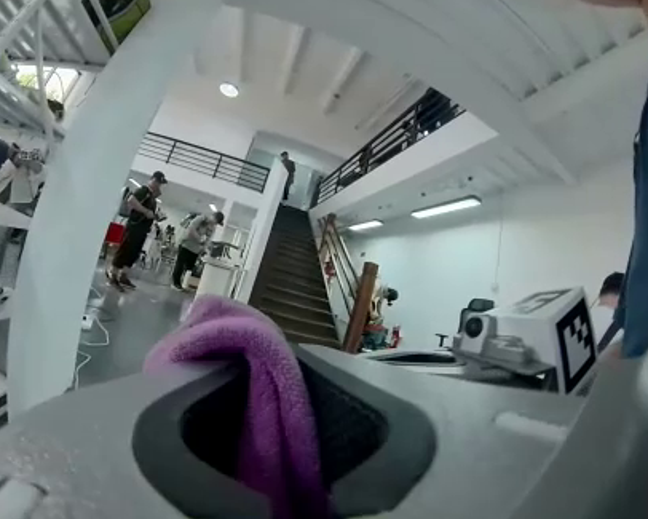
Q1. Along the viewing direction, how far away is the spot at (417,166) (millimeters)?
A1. That's 2689 mm.

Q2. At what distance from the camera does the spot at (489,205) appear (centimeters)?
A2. 305.8 cm, roughly.

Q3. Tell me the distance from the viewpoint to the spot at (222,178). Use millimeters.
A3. It's roughly 5898 mm from the lens.

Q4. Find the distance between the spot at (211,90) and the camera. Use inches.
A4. Its depth is about 208.6 in.

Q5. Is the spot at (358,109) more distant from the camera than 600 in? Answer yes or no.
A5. No.

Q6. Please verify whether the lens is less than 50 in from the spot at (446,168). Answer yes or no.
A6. No.

